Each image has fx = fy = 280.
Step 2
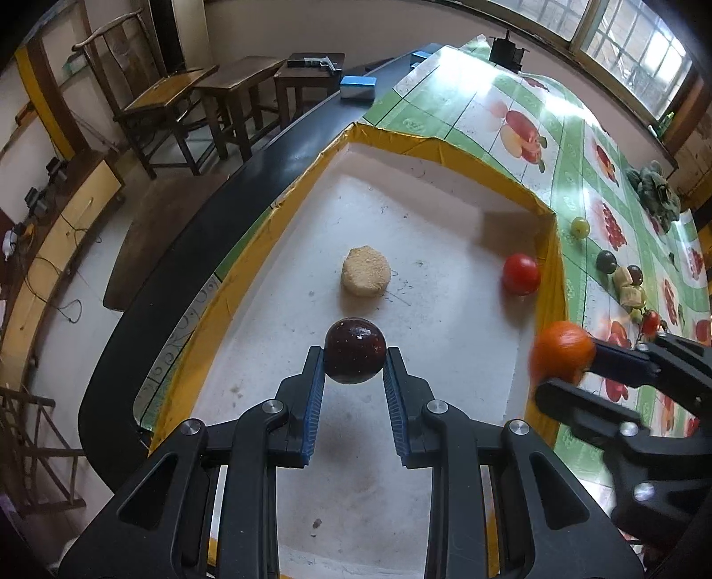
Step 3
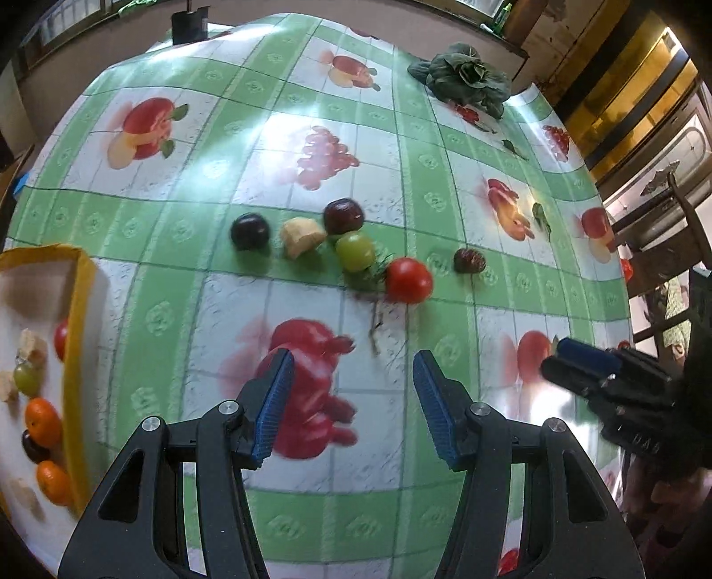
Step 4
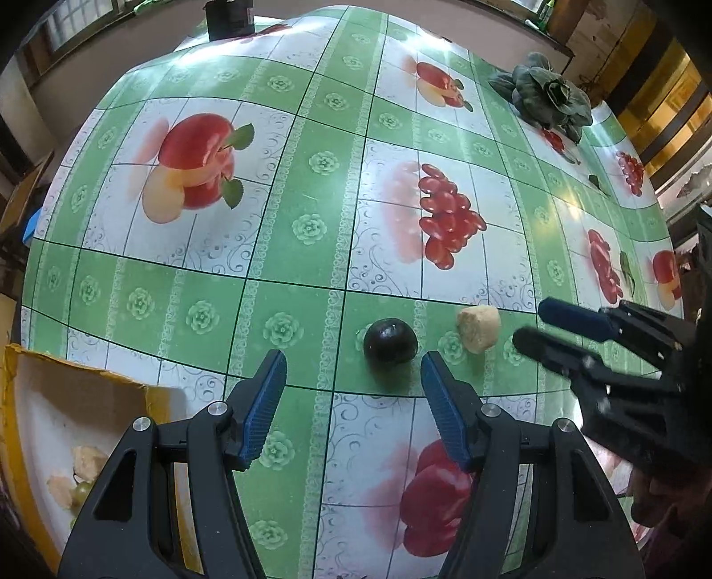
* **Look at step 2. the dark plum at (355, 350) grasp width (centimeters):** 3
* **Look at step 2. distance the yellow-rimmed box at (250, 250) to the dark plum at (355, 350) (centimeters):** 7
